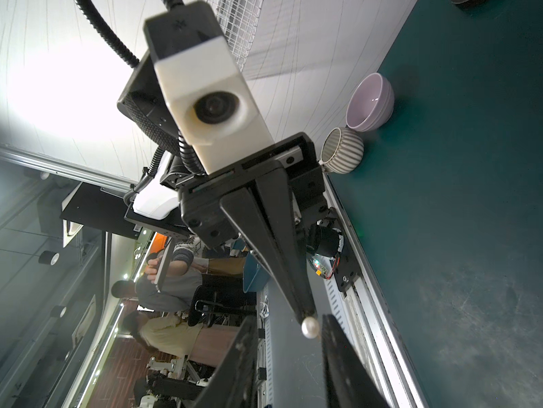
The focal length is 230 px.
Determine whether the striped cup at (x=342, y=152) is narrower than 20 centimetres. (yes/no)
yes

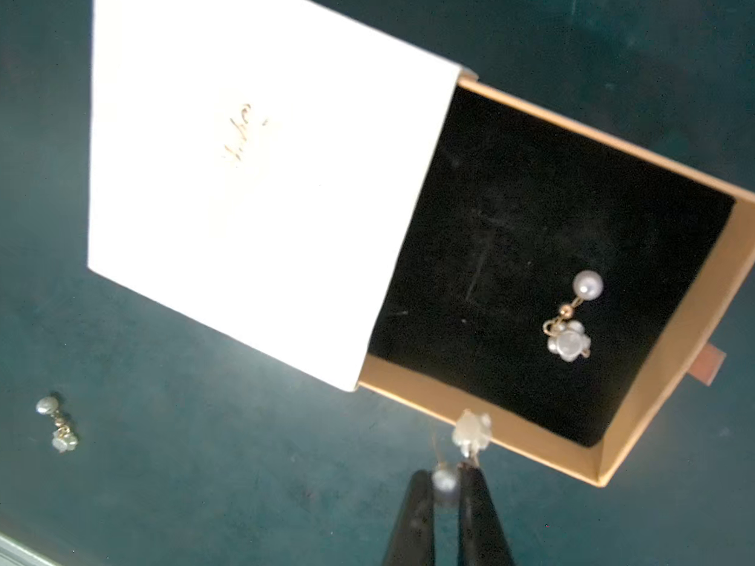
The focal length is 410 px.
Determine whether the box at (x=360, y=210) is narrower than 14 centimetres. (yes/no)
yes

